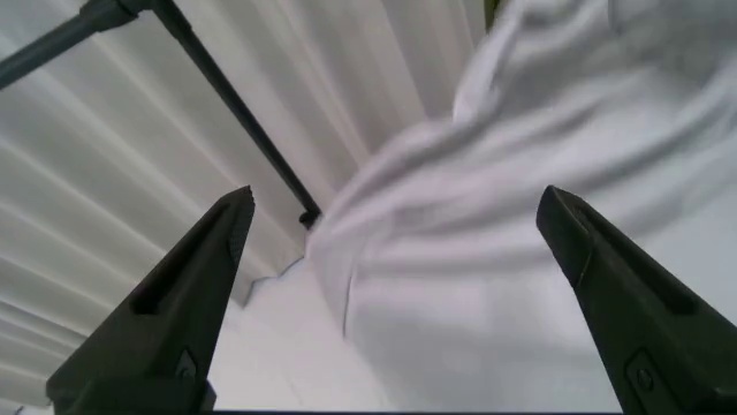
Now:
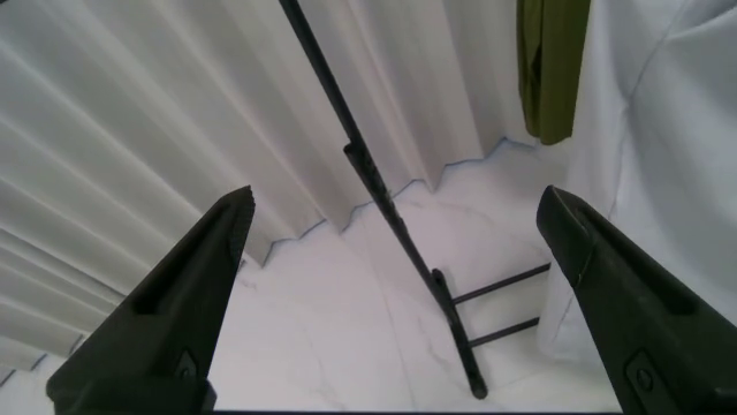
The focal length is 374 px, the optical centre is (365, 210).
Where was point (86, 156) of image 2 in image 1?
[58, 213]
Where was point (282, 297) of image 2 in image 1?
[264, 338]
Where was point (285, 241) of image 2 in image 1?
[265, 280]
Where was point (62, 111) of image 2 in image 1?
[31, 172]
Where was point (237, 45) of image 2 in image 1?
[204, 99]
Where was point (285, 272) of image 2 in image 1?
[266, 311]
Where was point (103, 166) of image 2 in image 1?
[75, 221]
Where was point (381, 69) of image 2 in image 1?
[347, 113]
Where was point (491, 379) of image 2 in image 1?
out of view
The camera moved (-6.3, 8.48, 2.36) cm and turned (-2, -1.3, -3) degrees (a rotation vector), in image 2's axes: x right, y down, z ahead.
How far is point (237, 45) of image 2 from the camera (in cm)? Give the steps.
Same point in image 1: (204, 99)
Lens distortion: small
Corrected for the turn = (204, 99) rotated by (2, 1.3, 3) degrees = (219, 78)
Parallax in y = 78 - 45 = 33 px
Pixels from centre = 78 - 210 = -132 px
Depth = (focal length · move down - pixels from centre · move ahead) / parallax = (374 · 8.48 - (-132) · 2.36) / 33 = (3171.52 - (-311.52)) / 33 = 3483.04 / 33 = 105.5 cm
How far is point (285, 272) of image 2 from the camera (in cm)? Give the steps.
Same point in image 1: (266, 311)
Lens distortion: small
Corrected for the turn = (266, 311) rotated by (2, 1.3, 3) degrees = (271, 292)
Parallax in y = 292 - 272 = 20 px
Pixels from centre = 292 - 210 = 82 px
Depth = (focal length · move down - pixels from centre · move ahead) / parallax = (374 · 8.48 - 82 · 2.36) / 20 = (3171.52 - 193.52) / 20 = 2978 / 20 = 148.9 cm
